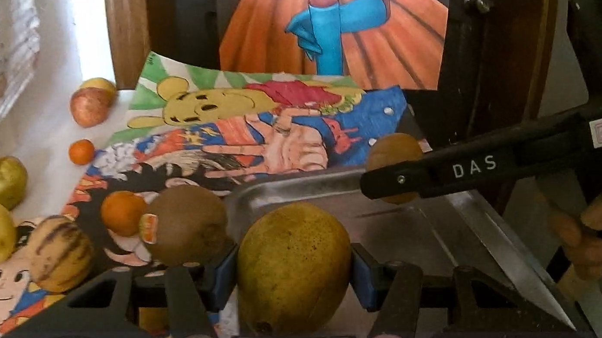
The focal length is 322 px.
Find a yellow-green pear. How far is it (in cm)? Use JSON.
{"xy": [294, 266], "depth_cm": 11.3}
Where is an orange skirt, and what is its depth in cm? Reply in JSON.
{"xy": [370, 53], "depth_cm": 76.1}
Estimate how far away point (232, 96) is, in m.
0.487
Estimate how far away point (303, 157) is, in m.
0.313
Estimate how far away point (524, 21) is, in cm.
57.4
